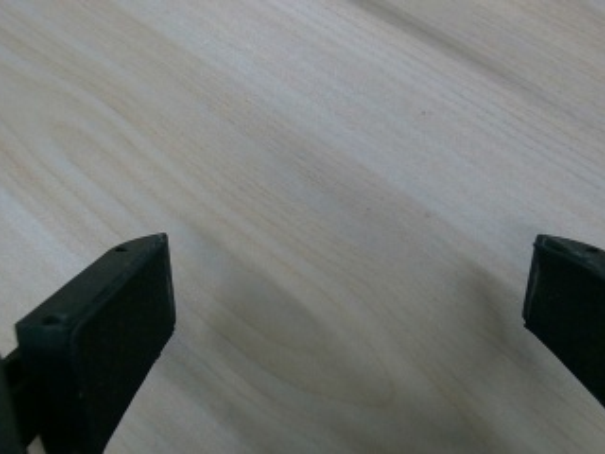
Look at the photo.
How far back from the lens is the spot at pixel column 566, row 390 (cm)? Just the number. 10.4
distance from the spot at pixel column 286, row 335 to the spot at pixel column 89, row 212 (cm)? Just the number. 7.0
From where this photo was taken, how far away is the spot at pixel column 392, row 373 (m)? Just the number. 0.109
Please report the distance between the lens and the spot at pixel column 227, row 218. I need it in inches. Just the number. 4.8
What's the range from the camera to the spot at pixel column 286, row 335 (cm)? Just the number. 11.4
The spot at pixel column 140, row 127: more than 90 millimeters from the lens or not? Yes
